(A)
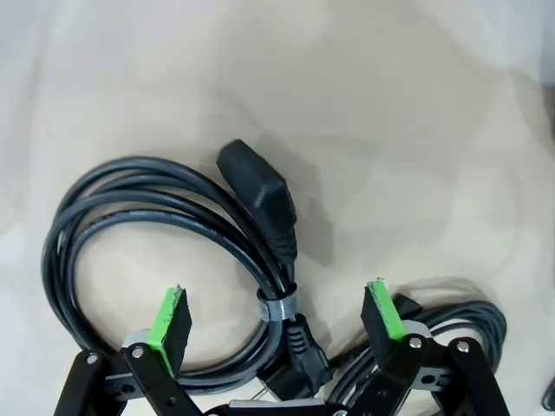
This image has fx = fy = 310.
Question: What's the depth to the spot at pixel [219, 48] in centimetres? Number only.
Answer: 13.2

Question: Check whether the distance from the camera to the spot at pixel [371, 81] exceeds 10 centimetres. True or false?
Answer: true

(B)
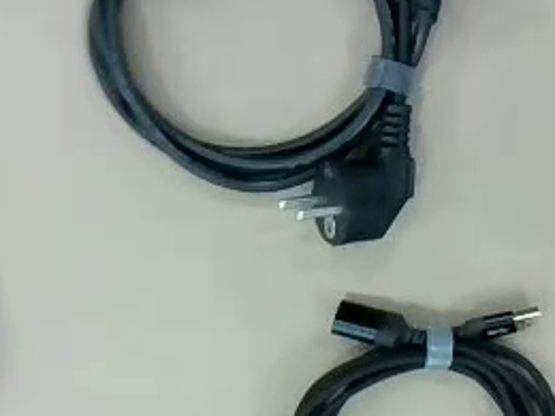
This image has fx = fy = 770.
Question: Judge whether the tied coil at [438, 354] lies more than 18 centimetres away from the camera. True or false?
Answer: true

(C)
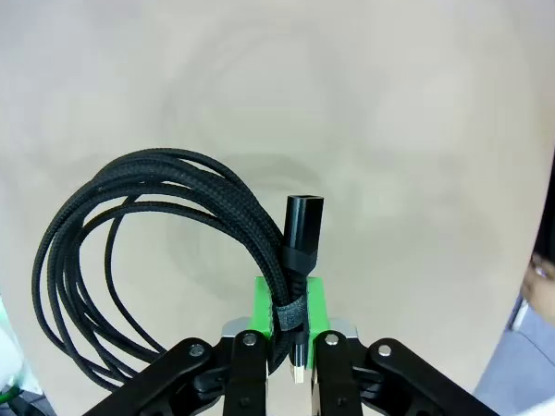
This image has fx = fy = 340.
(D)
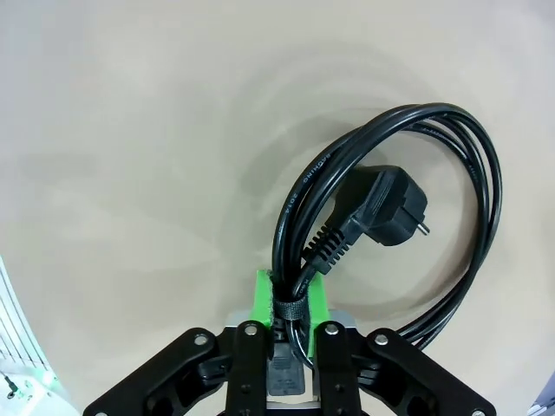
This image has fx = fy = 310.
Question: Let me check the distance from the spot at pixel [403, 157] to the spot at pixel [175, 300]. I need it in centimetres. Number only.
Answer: 15.8

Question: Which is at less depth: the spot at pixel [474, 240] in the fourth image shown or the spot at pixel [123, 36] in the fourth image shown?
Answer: spot at pixel [123, 36] in the fourth image shown

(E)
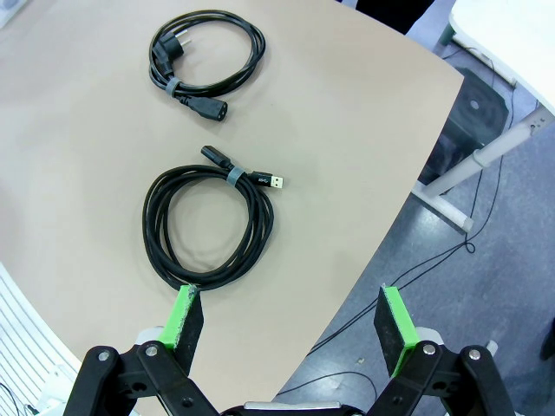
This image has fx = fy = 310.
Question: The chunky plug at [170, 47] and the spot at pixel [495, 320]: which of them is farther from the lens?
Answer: spot at pixel [495, 320]

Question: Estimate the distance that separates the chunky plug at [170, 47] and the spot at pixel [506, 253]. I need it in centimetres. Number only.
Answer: 149.4

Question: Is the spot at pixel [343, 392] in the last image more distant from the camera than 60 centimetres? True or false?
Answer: true

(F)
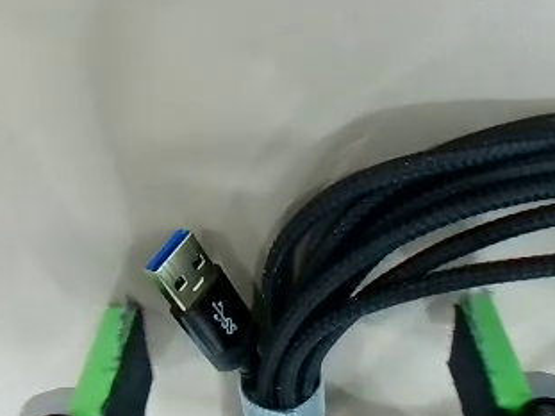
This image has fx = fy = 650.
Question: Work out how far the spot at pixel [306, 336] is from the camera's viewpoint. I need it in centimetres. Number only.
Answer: 13.0

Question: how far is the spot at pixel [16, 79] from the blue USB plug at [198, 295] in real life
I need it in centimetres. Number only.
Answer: 5.6

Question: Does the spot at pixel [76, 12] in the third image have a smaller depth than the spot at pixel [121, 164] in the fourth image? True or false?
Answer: false

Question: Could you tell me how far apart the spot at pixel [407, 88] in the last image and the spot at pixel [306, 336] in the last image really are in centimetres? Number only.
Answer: 5.3

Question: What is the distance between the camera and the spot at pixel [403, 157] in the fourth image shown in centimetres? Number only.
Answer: 16.0

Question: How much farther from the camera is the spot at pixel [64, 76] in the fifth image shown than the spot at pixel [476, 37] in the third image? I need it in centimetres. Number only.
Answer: 14.8

